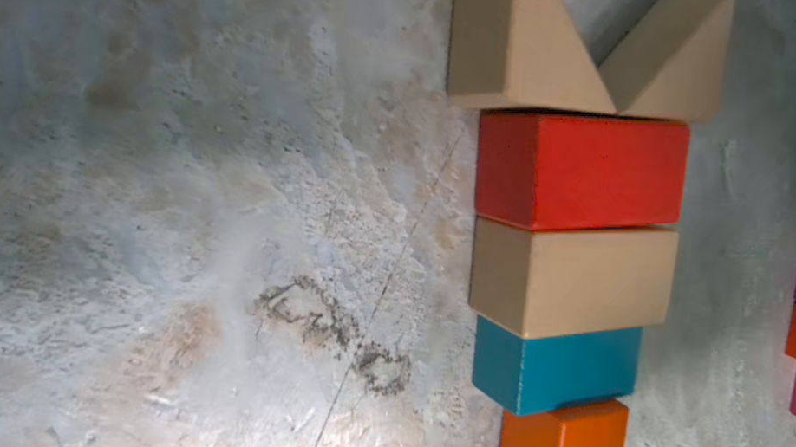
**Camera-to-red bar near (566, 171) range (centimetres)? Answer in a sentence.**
The red bar near (566, 171) appears at a camera distance of 16.1 cm.

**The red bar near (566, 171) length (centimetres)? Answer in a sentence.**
From one end to the other, the red bar near (566, 171) is roughly 6.5 cm.

